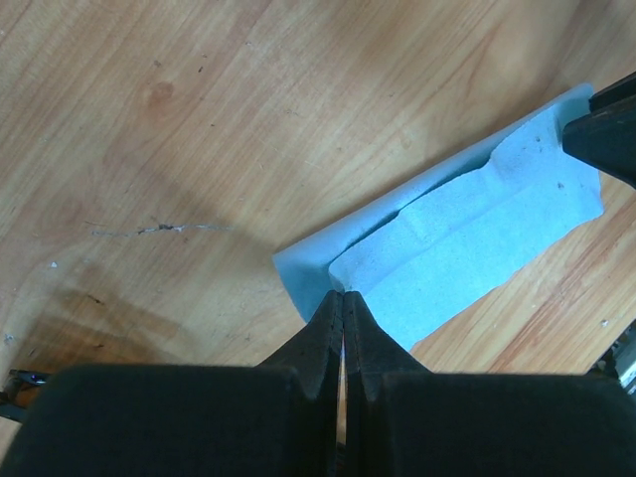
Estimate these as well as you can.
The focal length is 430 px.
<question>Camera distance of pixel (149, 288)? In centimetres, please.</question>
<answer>Approx. 15.2 cm.</answer>
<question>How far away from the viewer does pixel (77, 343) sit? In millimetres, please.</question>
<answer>Approx. 153 mm.</answer>
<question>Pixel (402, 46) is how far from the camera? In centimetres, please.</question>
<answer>Approx. 14.4 cm.</answer>
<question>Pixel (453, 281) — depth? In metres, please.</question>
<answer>Approx. 0.185 m.</answer>
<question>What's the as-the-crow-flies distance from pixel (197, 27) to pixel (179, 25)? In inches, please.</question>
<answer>Approx. 0.2 in.</answer>
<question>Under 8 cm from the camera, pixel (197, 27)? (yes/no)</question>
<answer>No.</answer>
